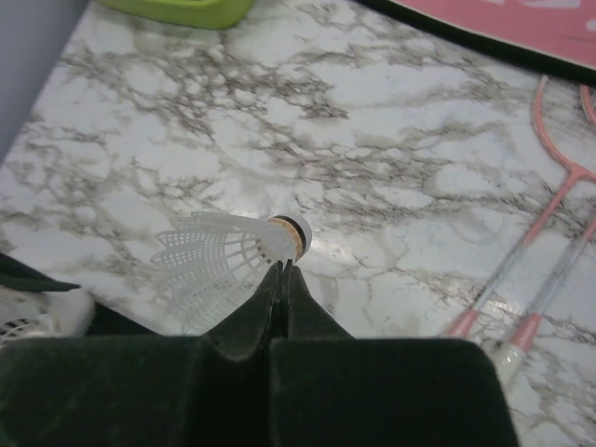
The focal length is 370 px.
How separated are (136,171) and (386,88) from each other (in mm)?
396

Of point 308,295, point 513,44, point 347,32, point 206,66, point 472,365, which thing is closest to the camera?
point 472,365

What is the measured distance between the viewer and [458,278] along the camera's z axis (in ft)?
1.431

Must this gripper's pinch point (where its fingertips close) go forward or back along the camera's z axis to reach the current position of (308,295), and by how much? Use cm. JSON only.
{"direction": "back", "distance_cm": 4.1}

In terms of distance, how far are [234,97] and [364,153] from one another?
22.3 centimetres

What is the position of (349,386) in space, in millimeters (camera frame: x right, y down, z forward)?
(4, 14, 31)

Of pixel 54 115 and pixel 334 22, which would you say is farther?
pixel 54 115

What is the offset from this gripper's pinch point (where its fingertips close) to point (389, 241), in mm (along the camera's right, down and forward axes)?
(119, 1, 314)

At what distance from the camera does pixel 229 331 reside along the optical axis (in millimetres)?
81

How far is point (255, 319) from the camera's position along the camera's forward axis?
9.0 centimetres

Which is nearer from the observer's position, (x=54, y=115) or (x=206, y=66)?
(x=206, y=66)

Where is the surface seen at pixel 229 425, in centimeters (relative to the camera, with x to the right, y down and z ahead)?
(-1.0, 2.8, 5.0)

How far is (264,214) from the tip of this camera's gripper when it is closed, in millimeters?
362

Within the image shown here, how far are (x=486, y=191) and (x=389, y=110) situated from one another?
167 mm

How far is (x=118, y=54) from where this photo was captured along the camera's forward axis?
24.91 inches

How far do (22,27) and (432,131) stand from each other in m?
0.699

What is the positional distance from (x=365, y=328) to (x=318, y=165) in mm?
224

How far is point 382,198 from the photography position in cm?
47.8

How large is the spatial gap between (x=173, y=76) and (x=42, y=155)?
26.4 centimetres

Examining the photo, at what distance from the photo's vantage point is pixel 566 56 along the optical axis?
17.43 inches

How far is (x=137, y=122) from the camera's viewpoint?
23.22 inches

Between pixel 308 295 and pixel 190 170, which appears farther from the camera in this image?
pixel 190 170

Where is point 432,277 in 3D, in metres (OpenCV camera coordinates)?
(0.160, 0.064, 0.443)

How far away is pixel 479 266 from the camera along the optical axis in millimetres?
435

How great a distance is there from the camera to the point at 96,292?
534 millimetres

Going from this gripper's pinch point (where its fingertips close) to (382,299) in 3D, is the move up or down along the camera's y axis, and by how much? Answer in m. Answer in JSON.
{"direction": "down", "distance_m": 0.071}

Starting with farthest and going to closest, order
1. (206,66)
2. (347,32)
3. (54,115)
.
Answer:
(54,115) > (206,66) > (347,32)
